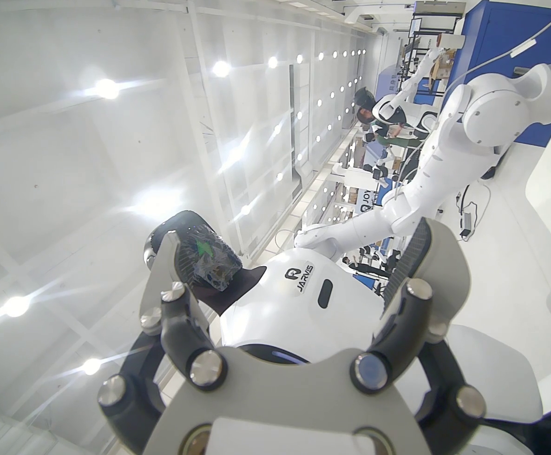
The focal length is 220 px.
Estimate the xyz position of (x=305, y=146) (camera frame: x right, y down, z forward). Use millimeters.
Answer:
(997, -2505, 6719)

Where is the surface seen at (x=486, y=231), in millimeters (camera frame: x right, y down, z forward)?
(1908, 43, 1852)

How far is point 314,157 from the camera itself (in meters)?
7.291

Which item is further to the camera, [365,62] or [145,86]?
[365,62]

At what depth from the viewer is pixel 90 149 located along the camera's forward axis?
2820mm

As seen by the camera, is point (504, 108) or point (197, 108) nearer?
point (504, 108)

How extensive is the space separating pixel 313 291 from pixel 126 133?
12.243 ft

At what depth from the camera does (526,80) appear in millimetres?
255

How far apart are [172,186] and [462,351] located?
4107 mm

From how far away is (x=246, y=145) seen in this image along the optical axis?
4919 millimetres

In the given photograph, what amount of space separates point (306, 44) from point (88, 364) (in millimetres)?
8350

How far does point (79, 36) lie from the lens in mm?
2384

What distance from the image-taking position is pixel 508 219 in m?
1.514

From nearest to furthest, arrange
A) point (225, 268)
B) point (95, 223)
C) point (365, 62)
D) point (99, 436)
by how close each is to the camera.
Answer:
point (225, 268) < point (95, 223) < point (99, 436) < point (365, 62)

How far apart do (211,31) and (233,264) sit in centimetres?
485.7

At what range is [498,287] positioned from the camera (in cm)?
147.0

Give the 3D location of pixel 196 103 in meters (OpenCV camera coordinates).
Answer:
(-1.369, -2.206, 3.861)

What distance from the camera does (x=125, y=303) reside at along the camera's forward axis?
11.817 ft

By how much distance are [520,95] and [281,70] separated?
20.374ft

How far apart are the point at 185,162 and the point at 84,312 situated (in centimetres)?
275.2

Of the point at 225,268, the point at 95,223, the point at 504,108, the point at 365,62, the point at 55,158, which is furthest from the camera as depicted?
the point at 365,62

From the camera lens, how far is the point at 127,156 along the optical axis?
3.184 m
